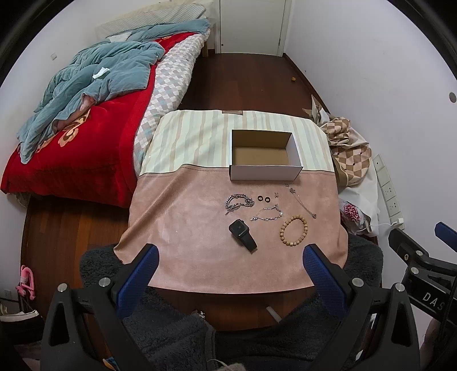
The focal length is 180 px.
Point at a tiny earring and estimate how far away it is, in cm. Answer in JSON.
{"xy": [276, 195], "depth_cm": 44.0}
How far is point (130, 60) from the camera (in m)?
0.570
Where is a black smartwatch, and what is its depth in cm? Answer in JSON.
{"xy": [242, 234], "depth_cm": 35.3}
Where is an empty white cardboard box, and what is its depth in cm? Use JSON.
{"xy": [264, 155], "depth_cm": 49.5}
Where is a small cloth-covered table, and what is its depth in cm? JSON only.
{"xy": [182, 228], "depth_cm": 40.1}
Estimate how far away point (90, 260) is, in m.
0.276
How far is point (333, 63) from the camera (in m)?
0.914
